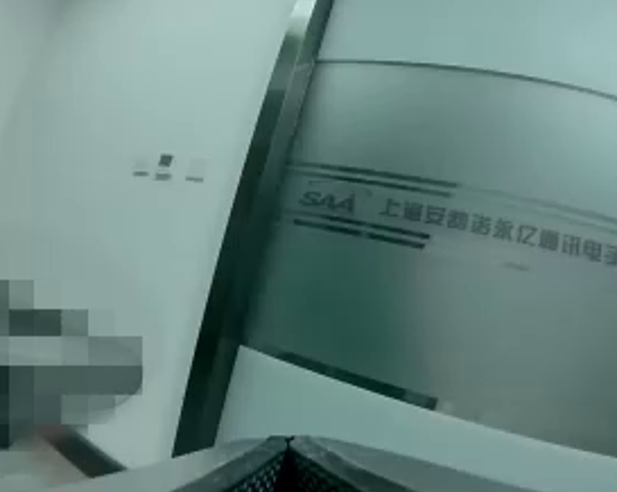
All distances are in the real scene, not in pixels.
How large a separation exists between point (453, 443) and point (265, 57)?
144.2 cm

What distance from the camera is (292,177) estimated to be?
3.775 feet

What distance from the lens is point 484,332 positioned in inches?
34.61

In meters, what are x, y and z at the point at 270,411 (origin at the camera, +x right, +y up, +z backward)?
(-0.124, -0.546, -1.034)

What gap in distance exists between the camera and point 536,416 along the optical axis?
786mm

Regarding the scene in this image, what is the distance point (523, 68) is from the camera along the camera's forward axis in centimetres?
94.9

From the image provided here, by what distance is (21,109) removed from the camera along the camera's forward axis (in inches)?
73.17

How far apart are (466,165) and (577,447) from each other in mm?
884

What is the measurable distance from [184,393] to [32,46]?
8.762 feet

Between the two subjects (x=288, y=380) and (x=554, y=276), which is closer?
(x=554, y=276)

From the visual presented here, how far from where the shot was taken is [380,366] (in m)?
0.954

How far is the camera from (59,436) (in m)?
1.241

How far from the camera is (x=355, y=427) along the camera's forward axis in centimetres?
94.1

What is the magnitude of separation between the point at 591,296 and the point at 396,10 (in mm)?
1151

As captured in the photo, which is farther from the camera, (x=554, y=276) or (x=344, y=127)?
(x=344, y=127)

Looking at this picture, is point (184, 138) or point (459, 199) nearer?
point (459, 199)

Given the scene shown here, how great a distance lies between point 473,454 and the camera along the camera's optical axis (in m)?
0.820

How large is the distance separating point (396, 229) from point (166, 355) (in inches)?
35.35

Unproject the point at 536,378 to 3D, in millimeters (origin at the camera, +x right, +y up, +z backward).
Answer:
(639, -354, -808)

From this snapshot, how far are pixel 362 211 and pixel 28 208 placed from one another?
1.835 m

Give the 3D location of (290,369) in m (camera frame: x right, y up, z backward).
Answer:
(-0.056, -0.393, -1.038)
